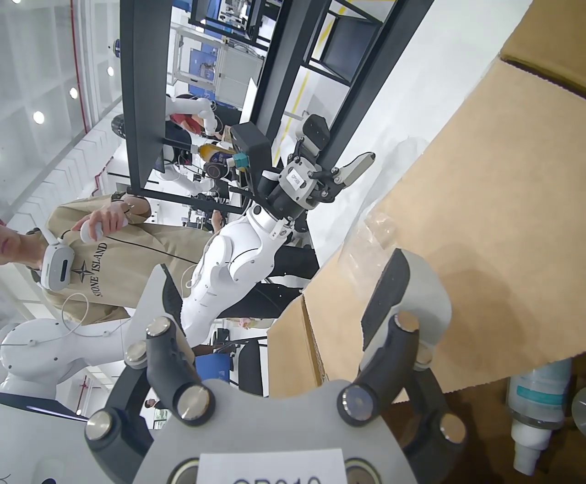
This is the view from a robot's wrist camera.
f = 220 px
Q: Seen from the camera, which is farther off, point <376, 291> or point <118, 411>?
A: point <376, 291>
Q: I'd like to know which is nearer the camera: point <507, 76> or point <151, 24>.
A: point <507, 76>
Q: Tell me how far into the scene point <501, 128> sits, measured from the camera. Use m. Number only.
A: 0.095
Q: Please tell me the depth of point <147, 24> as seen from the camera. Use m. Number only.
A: 0.433
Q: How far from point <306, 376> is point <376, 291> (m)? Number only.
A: 0.160
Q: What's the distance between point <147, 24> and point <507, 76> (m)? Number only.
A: 0.658
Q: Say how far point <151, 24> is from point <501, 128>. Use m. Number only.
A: 0.695
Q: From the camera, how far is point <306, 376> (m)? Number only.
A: 0.208
